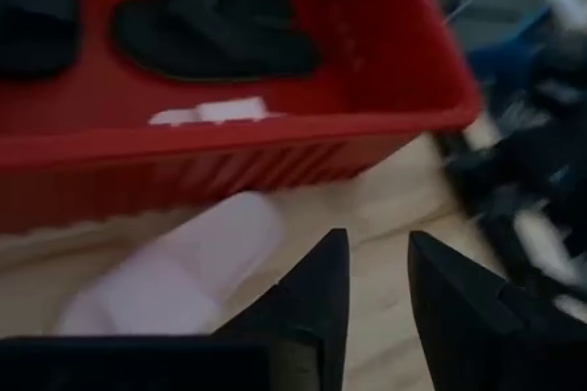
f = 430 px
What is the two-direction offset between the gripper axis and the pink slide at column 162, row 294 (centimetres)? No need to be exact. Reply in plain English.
Just 16 cm to the left and 16 cm down.
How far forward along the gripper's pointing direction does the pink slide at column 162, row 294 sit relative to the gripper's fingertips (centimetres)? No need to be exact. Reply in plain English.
Roughly 22 cm ahead of the tips.
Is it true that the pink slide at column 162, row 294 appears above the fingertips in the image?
No.
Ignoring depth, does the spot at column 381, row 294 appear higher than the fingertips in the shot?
No.
